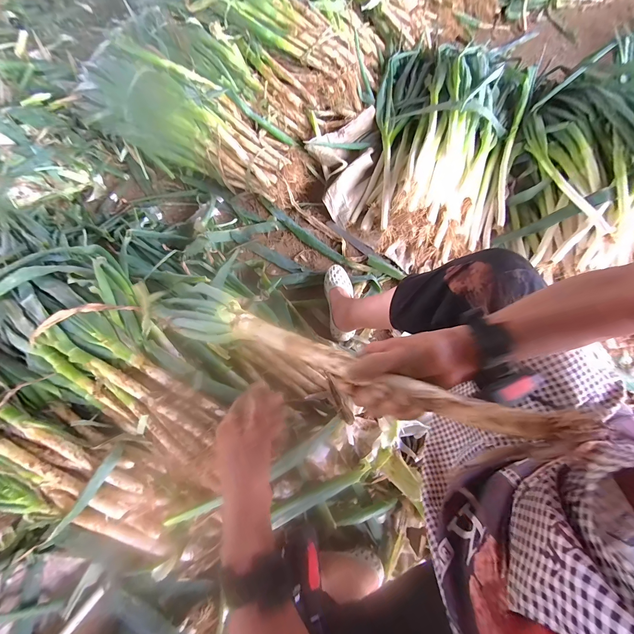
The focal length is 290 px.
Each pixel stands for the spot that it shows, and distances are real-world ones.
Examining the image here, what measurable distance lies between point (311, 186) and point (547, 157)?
76.8 centimetres

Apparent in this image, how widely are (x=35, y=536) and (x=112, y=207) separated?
1.084m

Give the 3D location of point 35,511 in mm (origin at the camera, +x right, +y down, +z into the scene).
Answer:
(-656, 454, 666)

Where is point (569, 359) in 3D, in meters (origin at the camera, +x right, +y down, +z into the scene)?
(0.343, 0.057, 0.388)

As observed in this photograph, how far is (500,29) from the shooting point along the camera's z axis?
5.119 ft

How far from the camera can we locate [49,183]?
3.569 feet

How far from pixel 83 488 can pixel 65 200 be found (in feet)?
3.584

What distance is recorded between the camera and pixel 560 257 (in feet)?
2.850

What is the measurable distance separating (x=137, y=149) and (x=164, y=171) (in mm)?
112

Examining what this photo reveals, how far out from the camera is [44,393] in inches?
29.68

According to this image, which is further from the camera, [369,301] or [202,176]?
[202,176]

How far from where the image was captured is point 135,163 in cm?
119.5

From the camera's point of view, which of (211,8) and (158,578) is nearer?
(158,578)

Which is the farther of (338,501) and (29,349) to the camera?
(29,349)

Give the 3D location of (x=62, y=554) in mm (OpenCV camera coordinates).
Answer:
(-624, 584, 702)

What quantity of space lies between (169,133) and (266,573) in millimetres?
1271

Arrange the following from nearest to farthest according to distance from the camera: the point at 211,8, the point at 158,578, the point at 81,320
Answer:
the point at 158,578, the point at 81,320, the point at 211,8

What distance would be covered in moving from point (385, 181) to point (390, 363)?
890 mm

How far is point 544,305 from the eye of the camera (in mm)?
297

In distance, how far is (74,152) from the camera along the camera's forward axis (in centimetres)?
114.6

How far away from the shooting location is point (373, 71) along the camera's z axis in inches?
49.03

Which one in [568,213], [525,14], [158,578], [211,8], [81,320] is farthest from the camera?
[525,14]

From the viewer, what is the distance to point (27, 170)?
103.9cm
